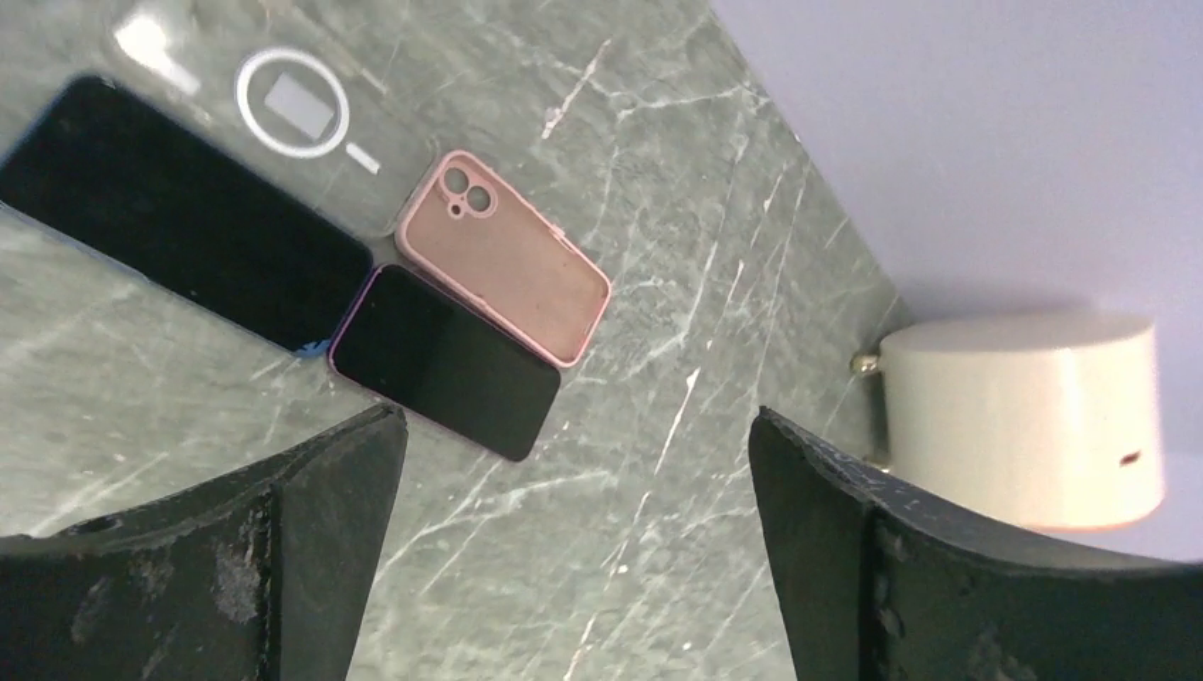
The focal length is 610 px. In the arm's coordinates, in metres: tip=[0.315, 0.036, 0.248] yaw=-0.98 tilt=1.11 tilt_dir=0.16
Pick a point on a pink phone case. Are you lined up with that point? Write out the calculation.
Pink phone case: pixel (487, 247)
Spot straight below the gripper: (310, 397)
Error right in the picture ≈ 0.100 m
Error up in the picture ≈ 0.095 m
Picture right, in the arm's axes = (cos(yaw), sin(yaw)) = (cos(-0.98), sin(-0.98)) = (0.557, -0.830)
Picture up, in the arm's axes = (-sin(yaw), cos(yaw)) = (0.830, 0.557)
Move = error right × picture right + error up × picture up = 0.100 × (0.557, -0.830) + 0.095 × (0.830, 0.557) = (0.135, -0.030) m
Target = tip + move = (0.315, 0.036) + (0.135, -0.030) = (0.450, 0.006) m
Distance to move = √(0.135² + (-0.030)²) = 0.138 m
Lined up (within 0.02 m)? 0.138 ≥ 0.02, so no
